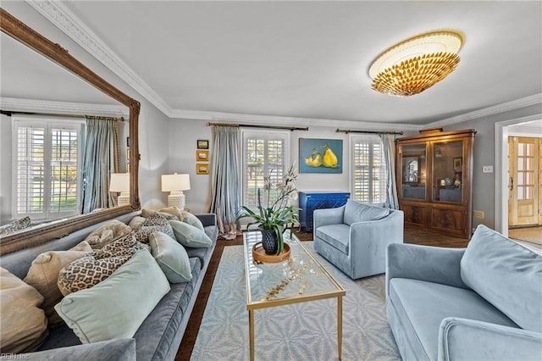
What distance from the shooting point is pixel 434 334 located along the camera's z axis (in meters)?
0.96

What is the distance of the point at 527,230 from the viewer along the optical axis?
4.14 m

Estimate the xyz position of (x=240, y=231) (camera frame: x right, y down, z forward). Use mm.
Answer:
(-630, 1044, 4023)

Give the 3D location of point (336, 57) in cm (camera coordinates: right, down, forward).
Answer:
(66, -125, 200)

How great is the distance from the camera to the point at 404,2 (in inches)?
53.1

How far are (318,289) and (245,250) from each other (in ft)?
2.93

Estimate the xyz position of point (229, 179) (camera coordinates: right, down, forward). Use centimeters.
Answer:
(-83, -3, 391)

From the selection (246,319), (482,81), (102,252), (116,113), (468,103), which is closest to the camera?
(102,252)

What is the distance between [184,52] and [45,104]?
118cm

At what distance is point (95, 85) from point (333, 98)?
2.96 metres

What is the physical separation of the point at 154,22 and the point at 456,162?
522cm

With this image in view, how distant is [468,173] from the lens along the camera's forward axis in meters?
3.67

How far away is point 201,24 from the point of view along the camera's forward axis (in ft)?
5.18

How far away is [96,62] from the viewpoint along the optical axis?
6.21 ft

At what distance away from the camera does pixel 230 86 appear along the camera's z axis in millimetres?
2693

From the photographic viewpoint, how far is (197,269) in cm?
174

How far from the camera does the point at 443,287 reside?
1.31 metres

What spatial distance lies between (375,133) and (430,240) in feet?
8.18

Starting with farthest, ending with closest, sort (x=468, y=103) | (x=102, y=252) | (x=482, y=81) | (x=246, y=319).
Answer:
(x=468, y=103), (x=482, y=81), (x=246, y=319), (x=102, y=252)

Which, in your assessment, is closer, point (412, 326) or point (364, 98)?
point (412, 326)

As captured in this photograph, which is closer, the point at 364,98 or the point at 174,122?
the point at 364,98

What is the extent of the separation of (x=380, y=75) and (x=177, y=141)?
3.48m

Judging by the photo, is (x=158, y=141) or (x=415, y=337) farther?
(x=158, y=141)
